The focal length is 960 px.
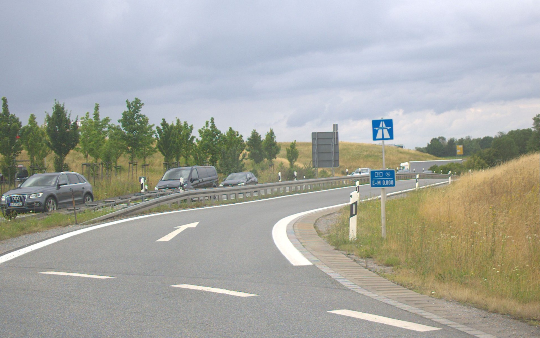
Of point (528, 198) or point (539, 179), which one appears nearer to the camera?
point (528, 198)

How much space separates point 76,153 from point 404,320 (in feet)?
191

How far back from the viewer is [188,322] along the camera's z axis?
364 inches

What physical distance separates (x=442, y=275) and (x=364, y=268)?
1.88 metres

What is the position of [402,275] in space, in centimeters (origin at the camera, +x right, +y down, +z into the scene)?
(182, 148, 1303)

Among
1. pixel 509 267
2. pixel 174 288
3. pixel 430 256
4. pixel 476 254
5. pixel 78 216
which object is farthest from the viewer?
pixel 78 216

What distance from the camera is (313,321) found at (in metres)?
9.08

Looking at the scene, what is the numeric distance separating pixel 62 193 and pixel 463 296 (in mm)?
26787

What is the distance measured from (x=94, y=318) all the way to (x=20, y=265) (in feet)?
20.9

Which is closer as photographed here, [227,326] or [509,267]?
[227,326]

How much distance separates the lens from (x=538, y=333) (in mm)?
8330

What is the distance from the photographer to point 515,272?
12.0 m

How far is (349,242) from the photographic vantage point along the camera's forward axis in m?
17.3

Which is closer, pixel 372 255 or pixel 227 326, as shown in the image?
pixel 227 326

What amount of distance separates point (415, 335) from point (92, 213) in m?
21.7

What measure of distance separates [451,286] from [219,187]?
1383 inches

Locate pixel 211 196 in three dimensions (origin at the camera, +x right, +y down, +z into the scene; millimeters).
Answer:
(-2439, 1303, 41380)

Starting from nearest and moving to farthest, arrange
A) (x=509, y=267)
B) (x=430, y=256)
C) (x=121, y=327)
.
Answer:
(x=121, y=327) → (x=509, y=267) → (x=430, y=256)

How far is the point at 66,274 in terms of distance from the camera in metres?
13.9

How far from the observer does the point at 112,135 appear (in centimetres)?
7884

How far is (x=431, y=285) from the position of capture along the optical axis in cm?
1175

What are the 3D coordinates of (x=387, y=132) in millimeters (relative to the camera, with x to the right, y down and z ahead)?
(4693, -1275, 37900)

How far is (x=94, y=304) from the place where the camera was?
10.6 m
